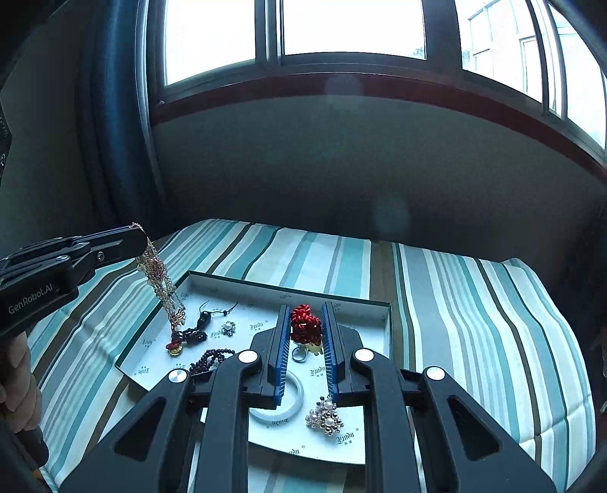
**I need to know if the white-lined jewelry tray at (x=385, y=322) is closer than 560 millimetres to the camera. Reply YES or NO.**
YES.

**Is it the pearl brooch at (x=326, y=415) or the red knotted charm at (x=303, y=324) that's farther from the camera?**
pearl brooch

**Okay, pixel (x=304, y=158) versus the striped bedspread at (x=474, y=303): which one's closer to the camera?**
striped bedspread at (x=474, y=303)

